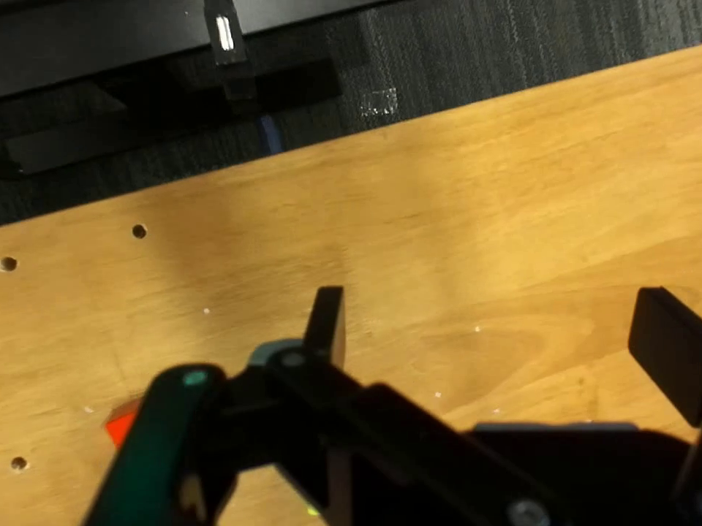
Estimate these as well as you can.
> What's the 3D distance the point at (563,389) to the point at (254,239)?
around 10.7 inches
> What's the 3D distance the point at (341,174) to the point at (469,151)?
around 3.8 inches
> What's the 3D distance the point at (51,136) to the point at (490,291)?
around 36.0 inches
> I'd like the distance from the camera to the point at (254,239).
around 15.2 inches
